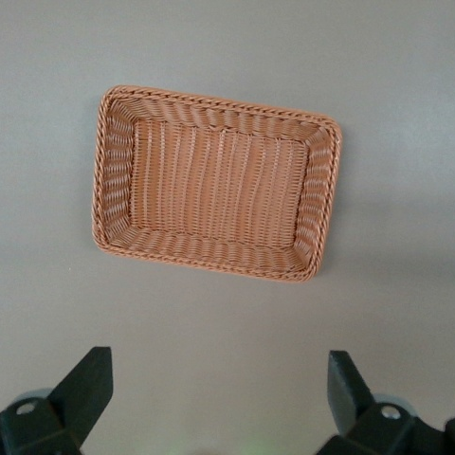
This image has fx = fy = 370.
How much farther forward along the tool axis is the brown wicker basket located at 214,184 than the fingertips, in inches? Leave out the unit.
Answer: 17.0
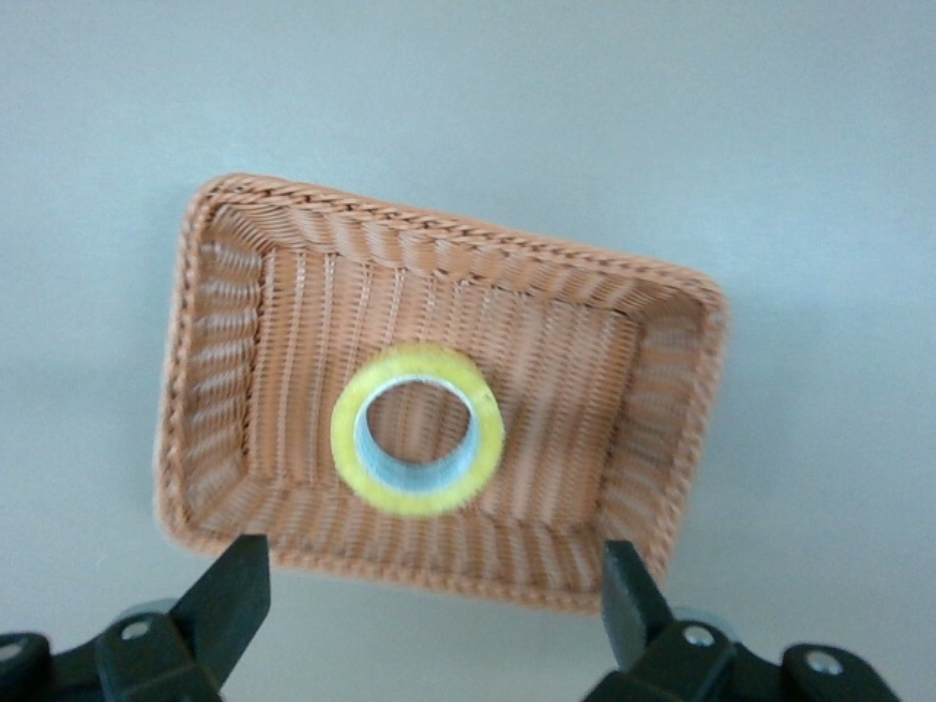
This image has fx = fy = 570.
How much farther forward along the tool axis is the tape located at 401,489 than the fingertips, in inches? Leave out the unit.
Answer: 8.4
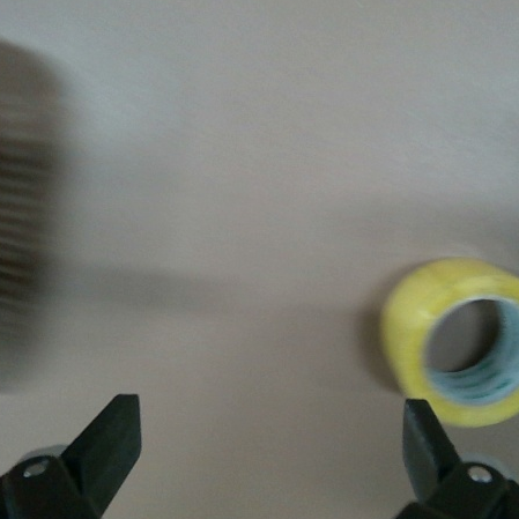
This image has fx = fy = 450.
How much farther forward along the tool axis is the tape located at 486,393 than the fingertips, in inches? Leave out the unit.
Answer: 5.9
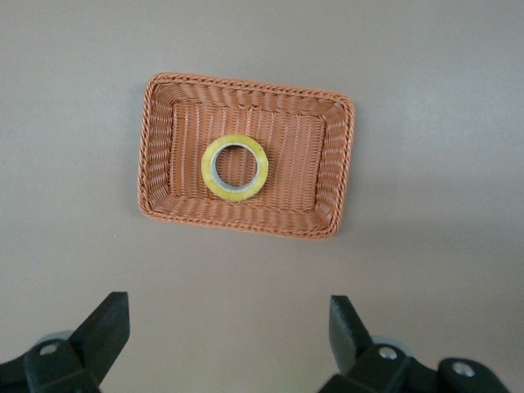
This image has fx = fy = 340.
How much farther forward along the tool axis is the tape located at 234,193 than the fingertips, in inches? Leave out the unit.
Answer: 16.5
